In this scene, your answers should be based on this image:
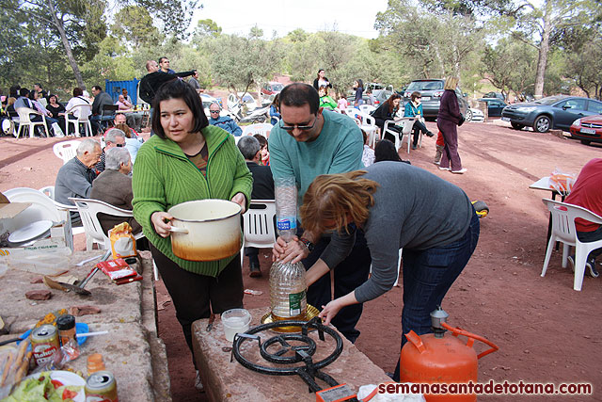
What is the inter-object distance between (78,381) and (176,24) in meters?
33.9

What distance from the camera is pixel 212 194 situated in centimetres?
238

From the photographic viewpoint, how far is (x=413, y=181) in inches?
79.0

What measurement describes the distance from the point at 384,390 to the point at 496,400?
1.59 meters

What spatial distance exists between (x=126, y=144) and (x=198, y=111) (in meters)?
4.27

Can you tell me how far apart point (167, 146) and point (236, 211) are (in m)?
0.51

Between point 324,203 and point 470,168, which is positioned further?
point 470,168

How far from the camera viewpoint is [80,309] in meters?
2.20

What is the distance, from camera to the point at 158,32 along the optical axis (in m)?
31.5

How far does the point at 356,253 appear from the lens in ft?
8.92

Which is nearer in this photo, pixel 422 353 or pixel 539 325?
pixel 422 353

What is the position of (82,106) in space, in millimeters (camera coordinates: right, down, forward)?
(-6558, -2821, 13008)

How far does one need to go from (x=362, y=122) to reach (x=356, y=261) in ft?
29.9

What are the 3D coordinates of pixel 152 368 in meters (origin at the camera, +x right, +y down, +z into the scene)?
(-0.67, 0.75, 1.95)

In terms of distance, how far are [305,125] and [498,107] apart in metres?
24.7

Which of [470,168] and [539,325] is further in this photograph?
[470,168]

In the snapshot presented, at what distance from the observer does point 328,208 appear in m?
1.79

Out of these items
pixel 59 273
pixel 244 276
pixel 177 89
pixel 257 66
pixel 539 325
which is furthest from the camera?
pixel 257 66

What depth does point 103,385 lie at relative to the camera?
1.35 m

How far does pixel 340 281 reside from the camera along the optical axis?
2.83 m

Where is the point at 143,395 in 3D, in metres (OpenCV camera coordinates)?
(-0.58, 0.71, 1.59)

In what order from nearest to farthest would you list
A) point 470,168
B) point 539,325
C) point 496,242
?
1. point 539,325
2. point 496,242
3. point 470,168

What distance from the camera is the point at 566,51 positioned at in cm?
2916
